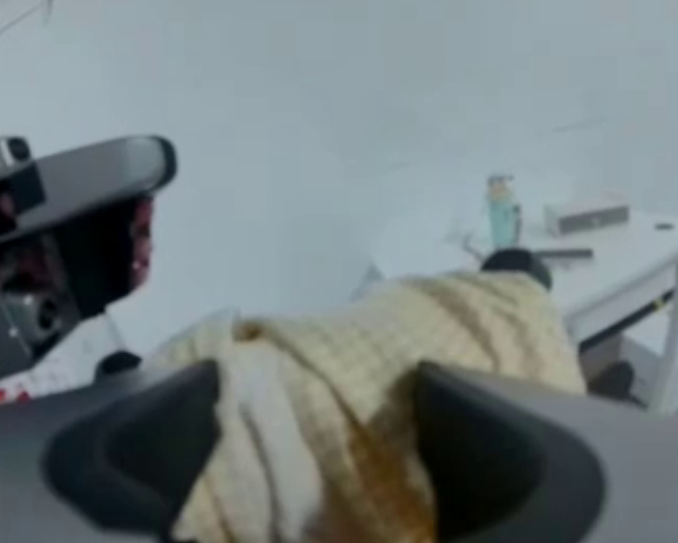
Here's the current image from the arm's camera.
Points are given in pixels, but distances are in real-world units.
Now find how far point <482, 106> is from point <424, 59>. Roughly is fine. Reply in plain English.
approx 279 millimeters
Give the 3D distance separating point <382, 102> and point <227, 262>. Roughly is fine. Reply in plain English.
Estimated: 802 millimeters.
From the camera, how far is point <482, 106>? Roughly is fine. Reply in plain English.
About 1006 millimeters.
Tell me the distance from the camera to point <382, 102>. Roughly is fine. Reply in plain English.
Somewhere near 974 millimeters.
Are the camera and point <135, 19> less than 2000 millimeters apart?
Yes
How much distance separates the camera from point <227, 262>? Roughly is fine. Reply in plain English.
Its depth is about 1104 millimeters.
